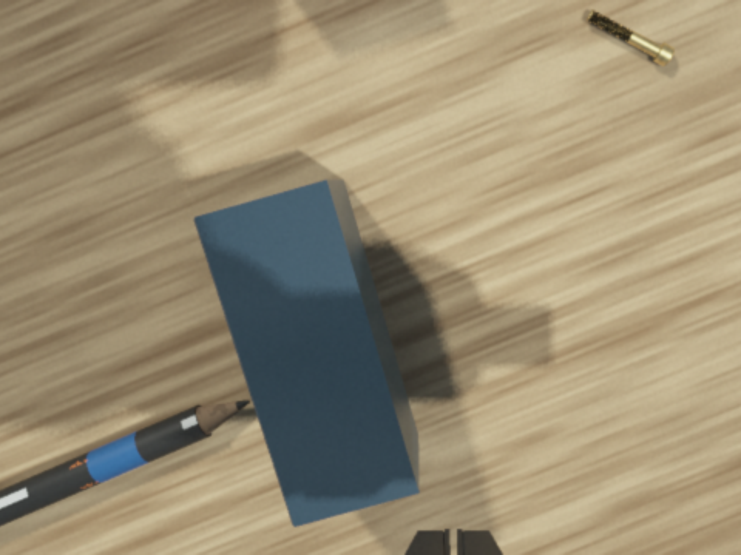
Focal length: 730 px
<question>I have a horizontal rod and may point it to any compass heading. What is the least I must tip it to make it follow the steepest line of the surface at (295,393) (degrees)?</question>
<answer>0</answer>
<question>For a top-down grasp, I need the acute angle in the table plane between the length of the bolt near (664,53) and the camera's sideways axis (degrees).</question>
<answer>26</answer>
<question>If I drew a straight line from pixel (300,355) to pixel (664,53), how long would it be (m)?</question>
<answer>0.106</answer>
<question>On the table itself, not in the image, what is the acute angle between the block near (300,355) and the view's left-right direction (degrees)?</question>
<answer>74</answer>
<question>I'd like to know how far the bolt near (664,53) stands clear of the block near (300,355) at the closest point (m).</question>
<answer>0.067</answer>
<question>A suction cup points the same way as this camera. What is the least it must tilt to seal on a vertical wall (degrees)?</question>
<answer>82</answer>
